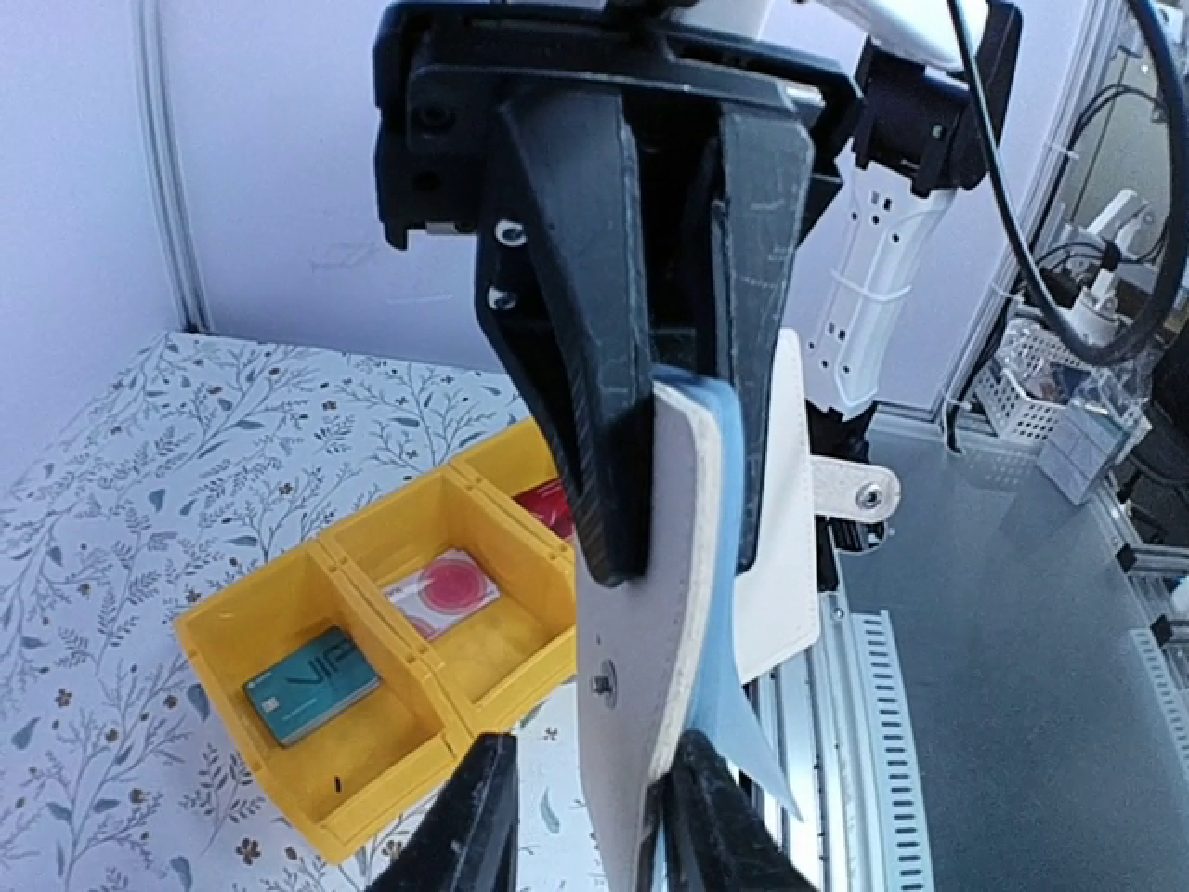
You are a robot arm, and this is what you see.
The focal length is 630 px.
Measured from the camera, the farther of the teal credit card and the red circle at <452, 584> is the red circle.
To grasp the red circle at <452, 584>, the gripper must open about 1.9 in.
